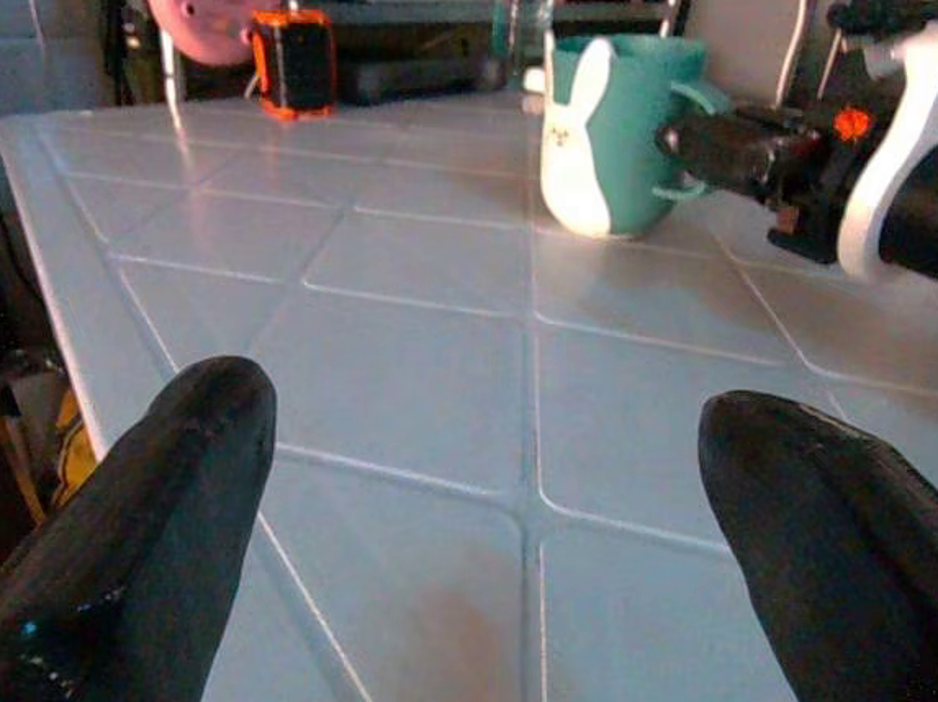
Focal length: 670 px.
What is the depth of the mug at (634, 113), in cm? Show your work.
True size ≈ 10.3 cm
Opposite edges: (634, 35), (634, 234)
Size in the image = 234 - 35 = 199 px
Distance from the camera = focal length × true size / size in the image = 670 × 10.3 / 199 = 34.7 cm
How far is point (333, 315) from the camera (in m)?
0.279
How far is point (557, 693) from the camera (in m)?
0.137
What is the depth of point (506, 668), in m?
0.141
